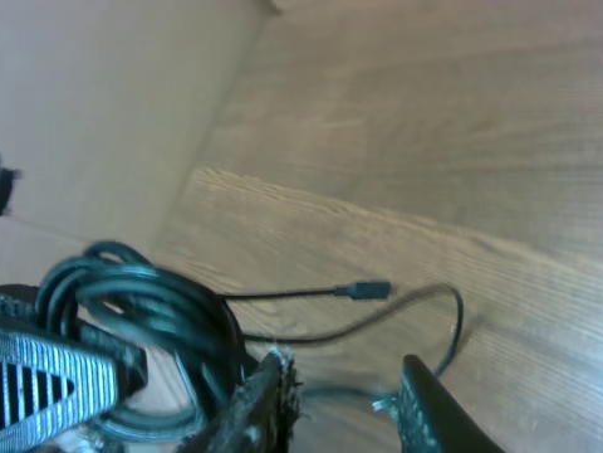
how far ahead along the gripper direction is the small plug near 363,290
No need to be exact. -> The small plug near 363,290: 31 centimeters.
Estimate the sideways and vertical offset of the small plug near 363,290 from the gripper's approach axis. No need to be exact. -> Move 1 centimeter to the right and 18 centimeters down.
